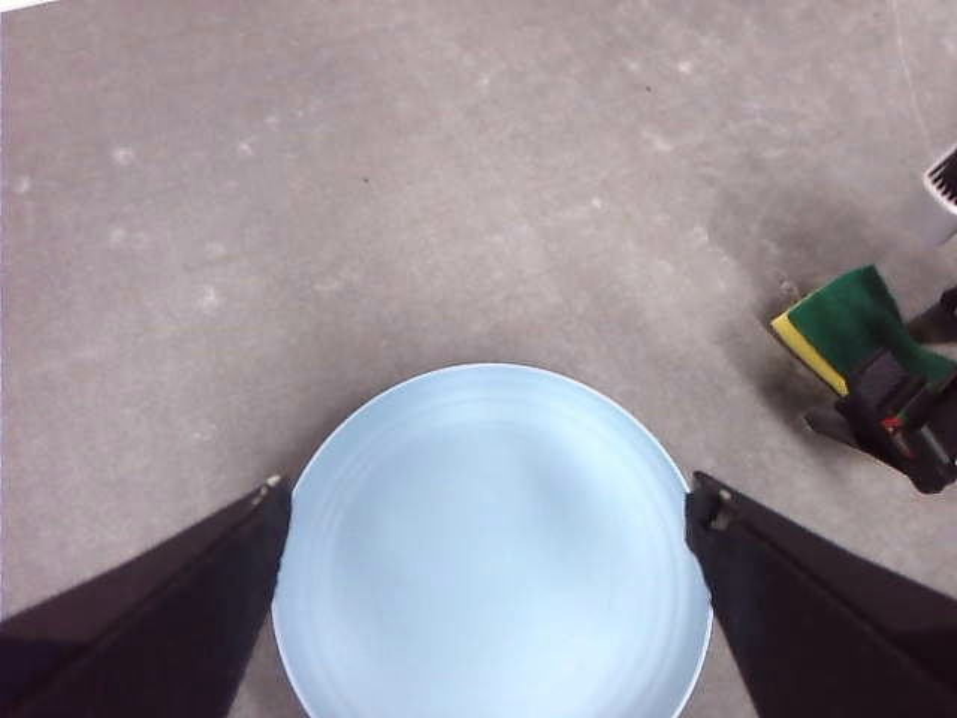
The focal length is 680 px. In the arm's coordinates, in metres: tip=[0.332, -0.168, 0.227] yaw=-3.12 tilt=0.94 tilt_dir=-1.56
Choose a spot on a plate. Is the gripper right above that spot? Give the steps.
Plate: pixel (489, 564)
Spot straight below the gripper: (486, 678)
Error right in the image: about 0.001 m
Error up in the image: about 0.050 m
Image right, in the arm's axes = (cos(yaw), sin(yaw)) = (cos(-3.12), sin(-3.12)) = (-1.000, -0.022)
Image up, in the arm's axes = (-sin(yaw), cos(yaw)) = (0.022, -1.000)
Move = error right * image right + error up * image up = 0.001 * (-1.000, -0.022) + 0.050 * (0.022, -1.000) = (0.000, -0.050) m
New position = tip + move = (0.332, -0.168) + (0.000, -0.050) = (0.332, -0.218) m
Distance to move = sqrt(0.000^2 + (-0.050)^2) = 0.050 m
Lined up (within 0.02 m)? 0.050 >= 0.02, so no
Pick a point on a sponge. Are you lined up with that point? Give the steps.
Sponge: pixel (853, 320)
Spot straight below the gripper: (486, 678)
Error right in the image: about 0.204 m
Error up in the image: about 0.177 m
Image right, in the arm's axes = (cos(yaw), sin(yaw)) = (cos(-3.12), sin(-3.12)) = (-1.000, -0.022)
Image up, in the arm's axes = (-sin(yaw), cos(yaw)) = (0.022, -1.000)
Move = error right * image right + error up * image up = 0.204 * (-1.000, -0.022) + 0.177 * (0.022, -1.000) = (-0.200, -0.181) m
New position = tip + move = (0.332, -0.168) + (-0.200, -0.181) = (0.132, -0.349) m
Distance to move = sqrt((-0.200)^2 + (-0.181)^2) = 0.270 m
Lined up (within 0.02 m)? 0.270 >= 0.02, so no
